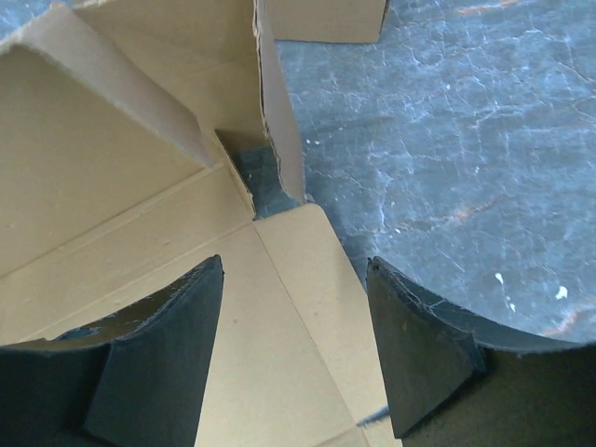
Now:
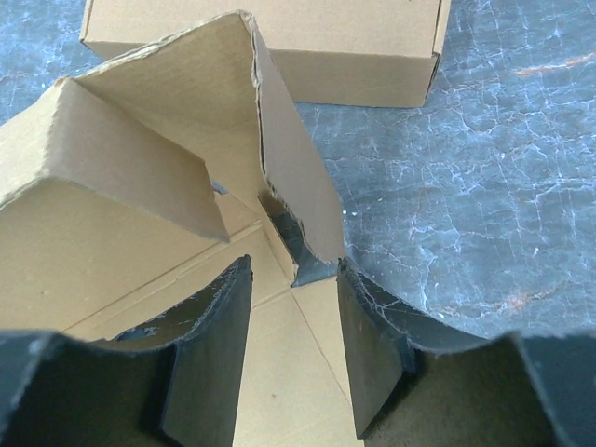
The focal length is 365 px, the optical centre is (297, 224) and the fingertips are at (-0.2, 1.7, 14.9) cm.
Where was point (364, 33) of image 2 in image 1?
out of view
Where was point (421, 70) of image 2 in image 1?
[375, 4]
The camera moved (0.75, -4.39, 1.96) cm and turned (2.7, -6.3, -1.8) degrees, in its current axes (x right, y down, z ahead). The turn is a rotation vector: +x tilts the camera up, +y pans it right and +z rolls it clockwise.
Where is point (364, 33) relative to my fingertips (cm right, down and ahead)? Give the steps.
Match in image 1: out of view, so can't triangulate
Estimated depth ≈ 22.7 cm
Right of the camera ≈ 4.2 cm
Down from the camera ≈ -12.1 cm
Offset = (right, down, depth) - fingertips = (4.2, -12.1, 22.7) - (-0.2, 1.7, 14.9) = (4.4, -13.8, 7.8) cm
Would closing now pinch that exact spot? no
